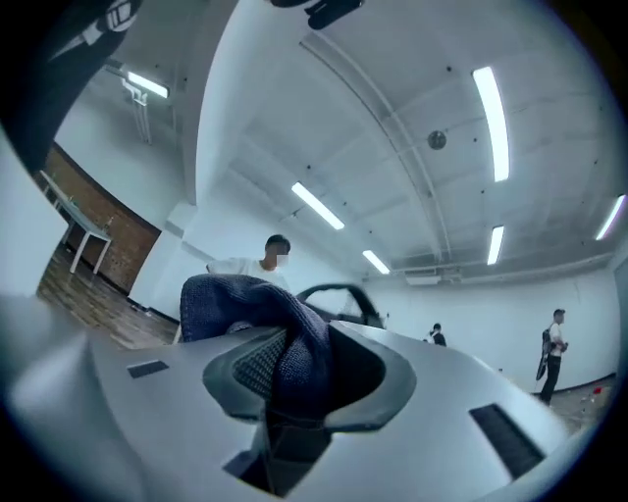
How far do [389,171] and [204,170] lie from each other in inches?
111.96

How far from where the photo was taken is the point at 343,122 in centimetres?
169.4

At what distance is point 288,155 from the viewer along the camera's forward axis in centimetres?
241.2

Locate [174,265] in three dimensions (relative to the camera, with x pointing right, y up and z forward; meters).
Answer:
(-2.534, -0.302, 2.171)

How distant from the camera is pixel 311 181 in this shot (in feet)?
9.219

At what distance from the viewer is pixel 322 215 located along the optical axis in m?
2.697

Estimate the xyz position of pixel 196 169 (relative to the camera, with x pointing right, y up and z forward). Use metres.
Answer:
(-1.448, 1.015, 1.475)

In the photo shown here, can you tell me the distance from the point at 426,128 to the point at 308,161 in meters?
1.912

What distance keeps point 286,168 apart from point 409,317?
4963 millimetres

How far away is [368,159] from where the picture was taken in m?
2.075

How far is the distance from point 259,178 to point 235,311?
133.79 inches

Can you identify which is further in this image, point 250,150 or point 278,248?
point 250,150

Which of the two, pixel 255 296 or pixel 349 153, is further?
pixel 349 153

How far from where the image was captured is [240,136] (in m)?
2.148

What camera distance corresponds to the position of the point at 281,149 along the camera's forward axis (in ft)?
7.648

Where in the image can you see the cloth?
(302, 356)

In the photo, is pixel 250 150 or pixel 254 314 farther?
pixel 250 150

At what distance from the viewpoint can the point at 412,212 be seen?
2615 millimetres
